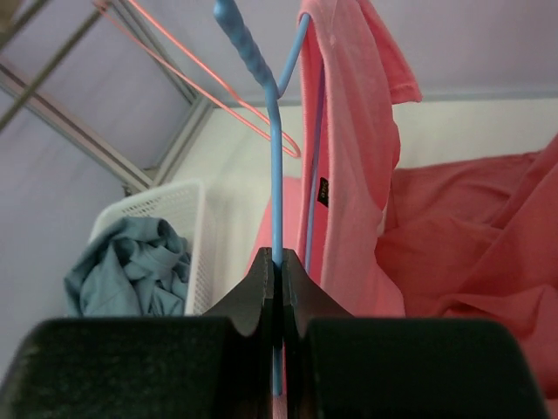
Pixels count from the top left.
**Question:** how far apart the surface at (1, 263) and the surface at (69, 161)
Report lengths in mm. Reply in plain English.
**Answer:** The straight-line distance between the surface at (1, 263) and the surface at (69, 161) is 232 mm.

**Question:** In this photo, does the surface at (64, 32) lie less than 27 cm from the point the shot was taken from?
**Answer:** No.

